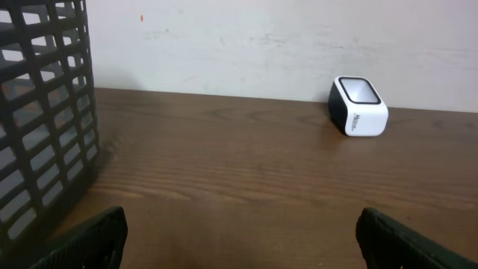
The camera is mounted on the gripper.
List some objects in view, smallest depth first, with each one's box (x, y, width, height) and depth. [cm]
1. black plastic basket: [0, 0, 99, 261], 22.9 cm
2. white and black box: [328, 76, 60, 60], 46.1 cm

